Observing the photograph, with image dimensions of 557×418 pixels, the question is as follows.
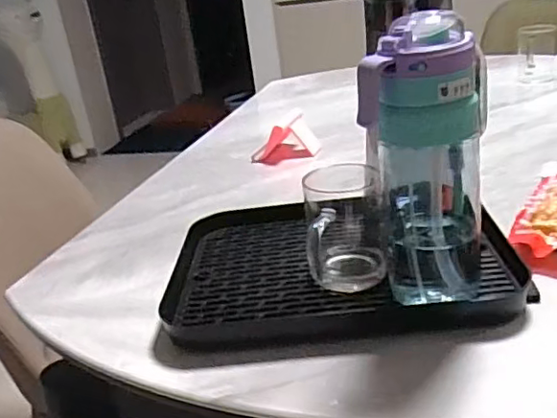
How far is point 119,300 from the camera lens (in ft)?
1.992

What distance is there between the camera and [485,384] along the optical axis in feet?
1.419

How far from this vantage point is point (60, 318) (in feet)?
1.905

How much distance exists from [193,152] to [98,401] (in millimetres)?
459

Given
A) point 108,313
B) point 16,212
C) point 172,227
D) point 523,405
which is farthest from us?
point 16,212

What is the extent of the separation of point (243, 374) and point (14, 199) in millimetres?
950

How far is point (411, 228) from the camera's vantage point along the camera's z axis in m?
0.487

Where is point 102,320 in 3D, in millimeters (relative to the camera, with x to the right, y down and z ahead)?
(-168, 106, 572)

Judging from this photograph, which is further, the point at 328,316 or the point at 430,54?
the point at 328,316

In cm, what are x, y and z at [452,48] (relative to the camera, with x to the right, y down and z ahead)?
(12.2, -11.2, 41.6)

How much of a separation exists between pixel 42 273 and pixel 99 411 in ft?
0.574

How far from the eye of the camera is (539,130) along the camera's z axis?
892 millimetres

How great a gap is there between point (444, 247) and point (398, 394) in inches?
4.85

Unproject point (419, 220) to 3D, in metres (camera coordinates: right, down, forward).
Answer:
(0.115, 0.010, 0.488)

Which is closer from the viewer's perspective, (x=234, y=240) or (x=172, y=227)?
(x=234, y=240)

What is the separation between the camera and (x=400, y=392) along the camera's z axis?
444 mm

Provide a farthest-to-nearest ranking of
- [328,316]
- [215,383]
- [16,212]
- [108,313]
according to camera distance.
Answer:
1. [16,212]
2. [108,313]
3. [328,316]
4. [215,383]

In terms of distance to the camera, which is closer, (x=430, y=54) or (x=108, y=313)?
(x=430, y=54)

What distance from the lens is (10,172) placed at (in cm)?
123.2

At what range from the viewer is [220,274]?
0.602 m

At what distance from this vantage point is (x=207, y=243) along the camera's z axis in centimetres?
66.0

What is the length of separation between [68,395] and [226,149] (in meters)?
0.496

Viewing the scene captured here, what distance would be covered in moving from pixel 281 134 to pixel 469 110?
51.7 cm
